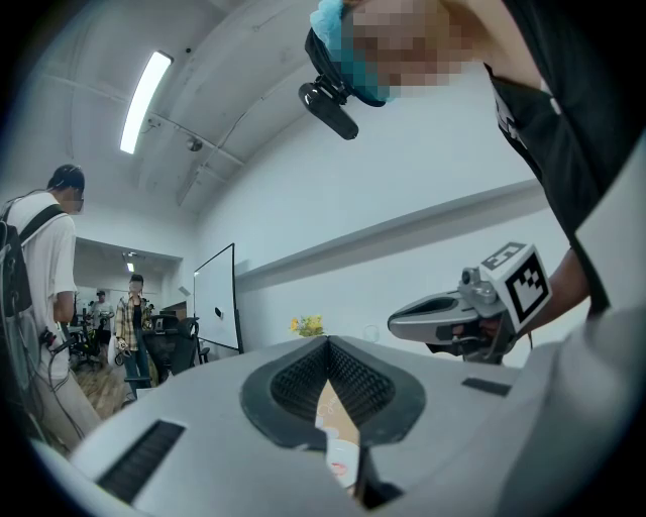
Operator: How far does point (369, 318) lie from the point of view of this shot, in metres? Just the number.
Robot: 0.897
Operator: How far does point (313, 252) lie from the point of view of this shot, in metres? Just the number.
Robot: 1.103
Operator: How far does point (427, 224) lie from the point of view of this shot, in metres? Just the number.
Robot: 0.804
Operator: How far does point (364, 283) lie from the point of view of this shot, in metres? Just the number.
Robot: 0.947
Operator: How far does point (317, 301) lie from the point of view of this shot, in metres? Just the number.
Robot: 1.095
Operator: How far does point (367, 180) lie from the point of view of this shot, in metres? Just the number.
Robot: 0.875
